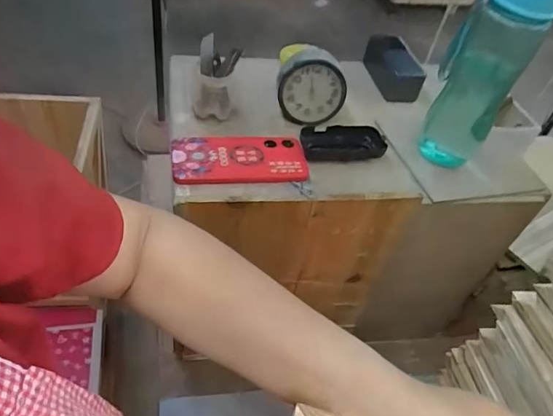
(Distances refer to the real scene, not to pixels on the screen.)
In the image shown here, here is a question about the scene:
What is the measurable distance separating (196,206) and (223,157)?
8.7 cm

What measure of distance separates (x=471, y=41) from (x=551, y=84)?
4.945 ft

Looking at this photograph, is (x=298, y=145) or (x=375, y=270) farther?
(x=375, y=270)

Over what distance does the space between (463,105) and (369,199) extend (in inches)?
6.87

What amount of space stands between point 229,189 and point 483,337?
0.370 metres

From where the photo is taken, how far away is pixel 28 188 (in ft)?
0.640

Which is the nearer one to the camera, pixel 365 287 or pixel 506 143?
pixel 365 287

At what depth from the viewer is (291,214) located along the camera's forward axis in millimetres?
514

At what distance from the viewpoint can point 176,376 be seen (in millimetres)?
732

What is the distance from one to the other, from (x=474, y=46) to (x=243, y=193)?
0.316m

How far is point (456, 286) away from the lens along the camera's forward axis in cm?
73.1

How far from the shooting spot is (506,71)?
53.2 centimetres

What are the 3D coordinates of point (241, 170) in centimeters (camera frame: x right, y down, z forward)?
(-4.4, -4.6, 54.2)

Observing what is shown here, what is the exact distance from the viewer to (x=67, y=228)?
0.221 meters

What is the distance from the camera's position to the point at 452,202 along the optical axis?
57.1 cm

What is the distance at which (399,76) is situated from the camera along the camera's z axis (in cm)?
72.9

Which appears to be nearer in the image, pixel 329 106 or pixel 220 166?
pixel 220 166

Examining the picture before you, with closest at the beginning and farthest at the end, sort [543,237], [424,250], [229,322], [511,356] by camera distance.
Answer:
1. [229,322]
2. [511,356]
3. [424,250]
4. [543,237]

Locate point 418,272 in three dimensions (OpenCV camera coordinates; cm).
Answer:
(21.5, 9.7, 68.5)

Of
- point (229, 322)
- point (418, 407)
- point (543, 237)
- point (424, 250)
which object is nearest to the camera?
point (418, 407)

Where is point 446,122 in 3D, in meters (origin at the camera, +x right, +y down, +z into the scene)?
(0.221, -0.111, 0.596)

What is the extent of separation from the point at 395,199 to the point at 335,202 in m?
0.076

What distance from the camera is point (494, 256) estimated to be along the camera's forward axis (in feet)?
2.234
